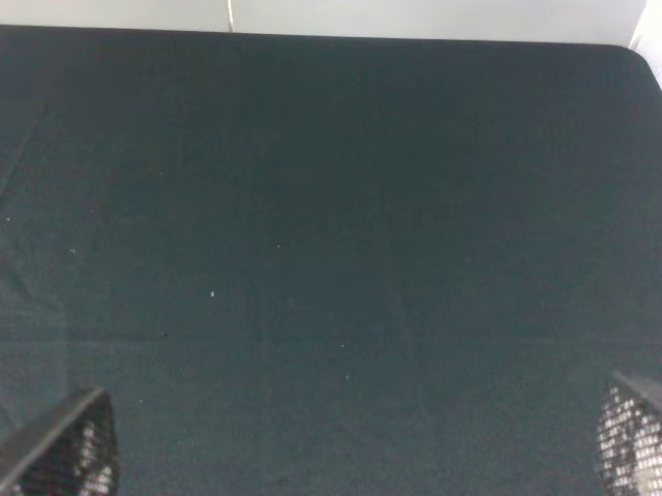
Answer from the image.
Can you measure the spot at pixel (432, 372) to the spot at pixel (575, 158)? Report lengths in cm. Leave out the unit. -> 25
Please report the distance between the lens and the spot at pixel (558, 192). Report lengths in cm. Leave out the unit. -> 52
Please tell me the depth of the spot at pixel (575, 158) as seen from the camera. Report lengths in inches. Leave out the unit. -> 22
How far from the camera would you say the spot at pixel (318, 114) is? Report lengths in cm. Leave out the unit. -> 57
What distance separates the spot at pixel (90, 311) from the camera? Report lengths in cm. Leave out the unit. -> 43
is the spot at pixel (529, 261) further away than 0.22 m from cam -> Yep.
